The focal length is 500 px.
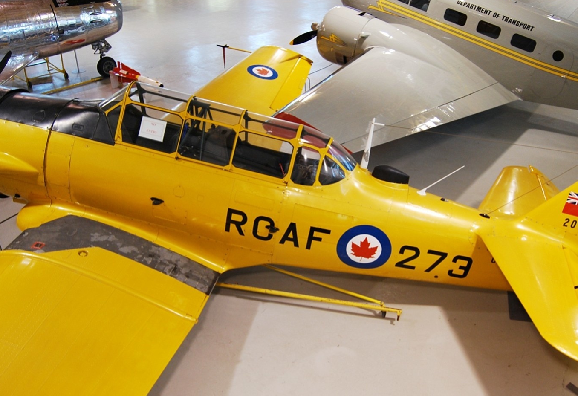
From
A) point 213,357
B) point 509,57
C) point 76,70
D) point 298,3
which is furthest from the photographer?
point 298,3

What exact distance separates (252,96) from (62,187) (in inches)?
126

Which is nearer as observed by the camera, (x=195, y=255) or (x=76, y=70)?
(x=195, y=255)

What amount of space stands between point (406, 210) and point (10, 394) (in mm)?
3323

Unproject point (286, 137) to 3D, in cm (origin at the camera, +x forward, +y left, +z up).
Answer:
(456, 2, 55)

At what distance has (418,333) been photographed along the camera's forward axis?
467 centimetres

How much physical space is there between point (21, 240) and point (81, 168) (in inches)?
31.3

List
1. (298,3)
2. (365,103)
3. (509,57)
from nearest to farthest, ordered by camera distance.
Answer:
(365,103), (509,57), (298,3)

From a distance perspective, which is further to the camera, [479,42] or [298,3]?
[298,3]

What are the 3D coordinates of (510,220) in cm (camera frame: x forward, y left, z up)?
(446, -202, -20)

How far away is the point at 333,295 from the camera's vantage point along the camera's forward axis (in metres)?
5.06

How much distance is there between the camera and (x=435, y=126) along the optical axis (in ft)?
22.8

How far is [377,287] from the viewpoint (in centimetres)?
517

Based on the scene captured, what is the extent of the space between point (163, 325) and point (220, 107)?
6.61 feet

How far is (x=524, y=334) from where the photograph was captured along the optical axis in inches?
184

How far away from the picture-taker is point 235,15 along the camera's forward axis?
14252mm

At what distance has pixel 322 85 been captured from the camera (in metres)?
7.04

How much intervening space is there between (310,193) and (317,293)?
116 centimetres

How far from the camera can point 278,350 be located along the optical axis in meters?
4.45

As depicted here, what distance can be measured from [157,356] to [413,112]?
484cm

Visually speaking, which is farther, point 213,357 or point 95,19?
point 95,19

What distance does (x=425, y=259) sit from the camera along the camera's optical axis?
4501 mm

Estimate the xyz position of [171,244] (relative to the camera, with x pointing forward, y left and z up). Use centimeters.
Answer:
(472, 110, -44)
